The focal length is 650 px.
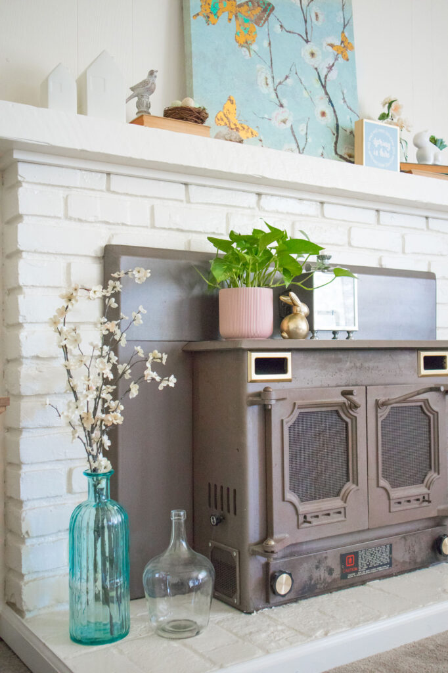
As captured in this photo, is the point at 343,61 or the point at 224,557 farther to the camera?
the point at 343,61

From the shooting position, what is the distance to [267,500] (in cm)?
179

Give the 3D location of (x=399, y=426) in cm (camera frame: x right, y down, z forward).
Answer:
(56, 29, 206)

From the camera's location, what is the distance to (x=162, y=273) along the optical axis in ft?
6.61

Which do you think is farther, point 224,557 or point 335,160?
point 335,160

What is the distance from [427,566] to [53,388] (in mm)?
1339

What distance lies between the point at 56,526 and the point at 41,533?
49 mm

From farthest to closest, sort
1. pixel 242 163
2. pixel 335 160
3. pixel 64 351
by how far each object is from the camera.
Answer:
1. pixel 335 160
2. pixel 242 163
3. pixel 64 351

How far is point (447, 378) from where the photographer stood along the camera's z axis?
2162mm

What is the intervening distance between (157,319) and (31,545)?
0.75 meters

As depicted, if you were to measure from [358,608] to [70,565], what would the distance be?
0.80m

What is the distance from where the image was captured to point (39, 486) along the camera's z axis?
72.9 inches

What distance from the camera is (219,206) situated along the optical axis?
7.16ft

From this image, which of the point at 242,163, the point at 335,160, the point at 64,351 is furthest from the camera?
the point at 335,160

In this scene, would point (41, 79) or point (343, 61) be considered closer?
point (41, 79)

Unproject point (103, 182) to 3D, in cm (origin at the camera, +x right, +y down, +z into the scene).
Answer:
(-37, -47, 198)

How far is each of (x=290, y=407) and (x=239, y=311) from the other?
1.07ft

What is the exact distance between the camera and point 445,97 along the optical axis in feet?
9.53

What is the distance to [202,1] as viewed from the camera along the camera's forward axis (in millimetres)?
2234

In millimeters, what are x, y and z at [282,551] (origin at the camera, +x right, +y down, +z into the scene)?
(164, 607, 1823)

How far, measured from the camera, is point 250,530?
5.82ft

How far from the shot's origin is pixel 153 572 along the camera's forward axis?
1.67 metres

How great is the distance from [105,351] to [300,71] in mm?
1412
